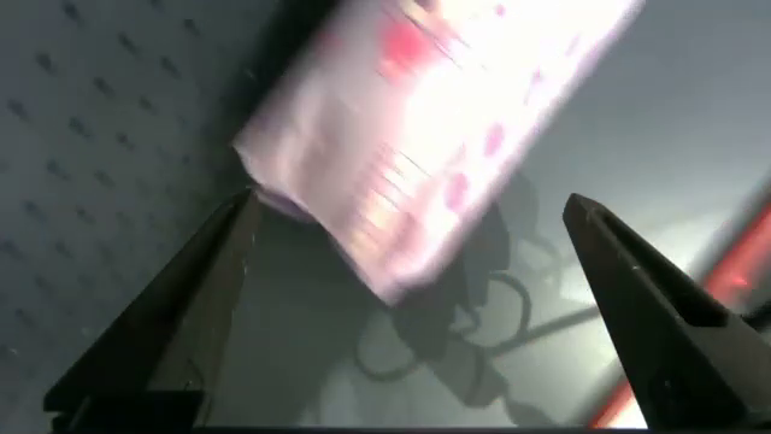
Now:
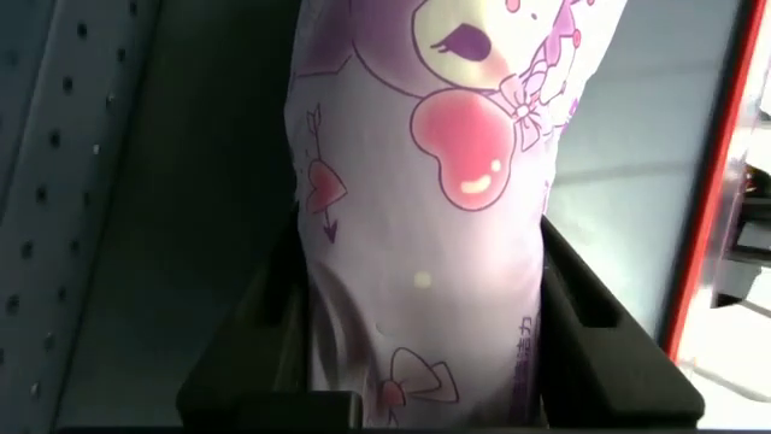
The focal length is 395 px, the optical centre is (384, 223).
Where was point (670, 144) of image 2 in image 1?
[719, 176]
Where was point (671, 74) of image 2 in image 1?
[747, 117]
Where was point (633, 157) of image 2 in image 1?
[679, 177]
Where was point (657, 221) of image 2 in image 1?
[679, 235]
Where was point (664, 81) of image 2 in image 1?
[737, 122]
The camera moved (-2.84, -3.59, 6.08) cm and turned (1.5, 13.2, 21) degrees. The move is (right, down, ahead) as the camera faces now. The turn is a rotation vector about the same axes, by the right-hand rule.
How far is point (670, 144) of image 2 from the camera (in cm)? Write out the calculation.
In image 1: (719, 176)
Lens distortion: small
Corrected for the turn = (719, 176) rotated by (-1.5, -13.2, -21) degrees = (557, 107)
Shift in x = 557 − 670 = -113 px
Pixels from centre = 557 − 384 = 173 px
Depth = (focal length × move right − pixels from centre × move ahead) ÷ shift = (395 × (-2.84) − 173 × 6.08) ÷ (-113) = (-1121.8 − 1051.84) ÷ (-113) = -2173.64 ÷ (-113) = 19.2 cm
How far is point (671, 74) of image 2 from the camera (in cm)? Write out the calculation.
In image 1: (747, 117)
Lens distortion: small
Corrected for the turn = (747, 117) rotated by (-1.5, -13.2, -21) degrees = (558, 53)
Shift in x = 558 − 671 = -113 px
Pixels from centre = 558 − 384 = 174 px
Depth = (focal length × move right − pixels from centre × move ahead) ÷ shift = (395 × (-2.84) − 174 × 6.08) ÷ (-113) = (-1121.8 − 1057.92) ÷ (-113) = -2179.72 ÷ (-113) = 19.3 cm
